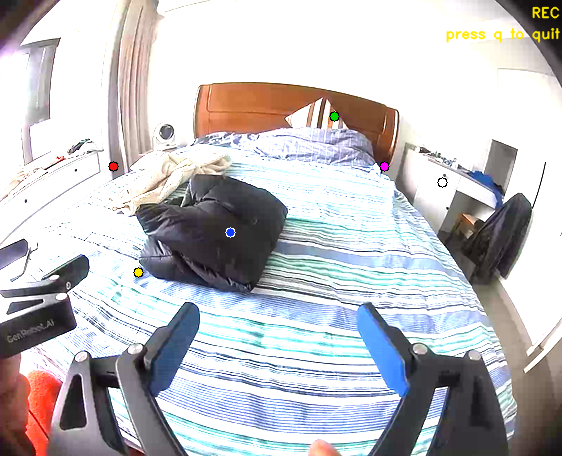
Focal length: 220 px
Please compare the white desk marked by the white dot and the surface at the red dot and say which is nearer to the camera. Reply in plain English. That would be the white desk marked by the white dot.
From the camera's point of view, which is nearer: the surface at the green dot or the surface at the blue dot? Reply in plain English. Pretty sure it's the surface at the blue dot.
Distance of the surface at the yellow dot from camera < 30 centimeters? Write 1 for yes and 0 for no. 0
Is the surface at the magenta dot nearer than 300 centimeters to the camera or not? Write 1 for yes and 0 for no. 1
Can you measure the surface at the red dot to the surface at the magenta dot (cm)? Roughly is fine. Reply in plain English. It comes to 265 centimeters.
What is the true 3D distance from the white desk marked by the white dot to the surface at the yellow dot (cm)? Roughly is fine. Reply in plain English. Best guess: 206 centimeters.
